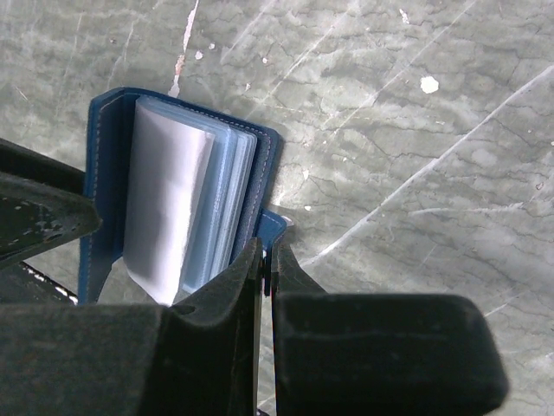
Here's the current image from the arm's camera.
Operator: Is point <142, 70> more remote from the camera than point <512, 148>? (Y/N)
Robot: Y
Operator: How far is point <280, 105> from me, looking through this camera (centimeters)?
Robot: 16.7
Operator: In this picture, how far from the camera is point <213, 255> (centimeters)?
Robot: 18.0
Operator: Between point <280, 105> and point <142, 70>, how far is it (centimeters)?
Robot: 8.1
Operator: Camera distance of point <151, 152> (centimeters)?
Robot: 17.1
Operator: How far off is point <189, 227> from whoever took this picture (centimeters)?
Robot: 17.3
